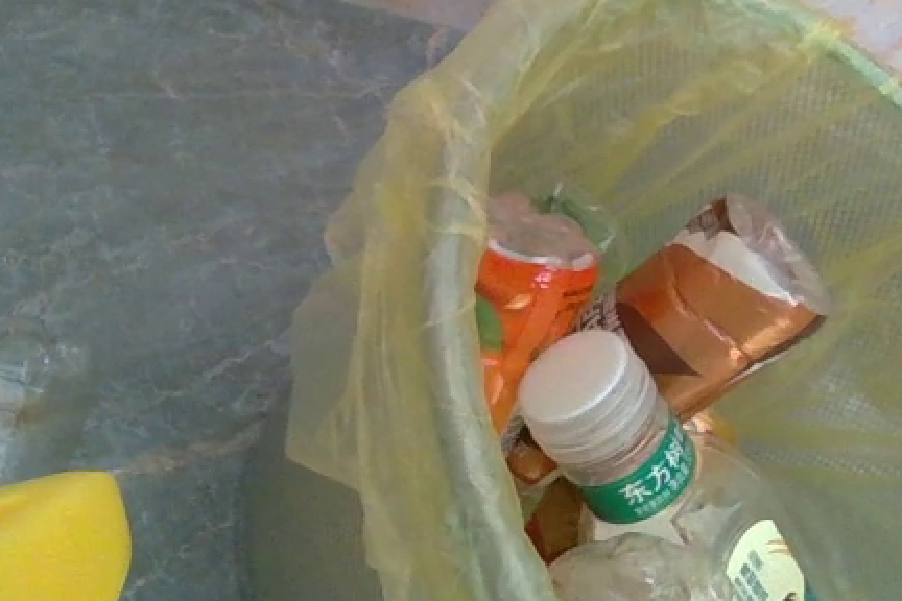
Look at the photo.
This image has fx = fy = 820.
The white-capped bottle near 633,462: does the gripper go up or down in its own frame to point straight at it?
It's down.
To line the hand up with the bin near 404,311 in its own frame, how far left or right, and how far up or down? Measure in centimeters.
Shift 2.5 cm left and 2.5 cm down.
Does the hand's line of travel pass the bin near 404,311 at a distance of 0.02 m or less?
no
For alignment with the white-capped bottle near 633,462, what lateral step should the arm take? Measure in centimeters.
My estimate is 3.3 cm right.
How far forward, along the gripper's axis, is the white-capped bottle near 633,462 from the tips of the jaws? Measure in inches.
4.6 in from the fingertips.
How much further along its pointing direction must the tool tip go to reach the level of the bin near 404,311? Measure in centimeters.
It's 7.3 cm.
